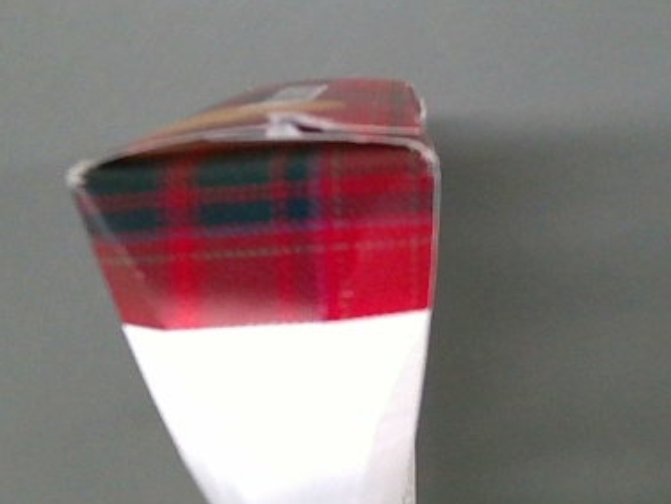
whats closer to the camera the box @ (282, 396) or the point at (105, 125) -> box @ (282, 396)
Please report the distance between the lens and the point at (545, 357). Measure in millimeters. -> 315
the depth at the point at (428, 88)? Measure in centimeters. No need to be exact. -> 28
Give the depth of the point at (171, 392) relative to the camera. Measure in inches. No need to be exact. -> 3
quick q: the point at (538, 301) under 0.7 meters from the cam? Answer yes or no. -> yes
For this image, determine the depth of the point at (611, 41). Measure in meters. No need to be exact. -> 0.27
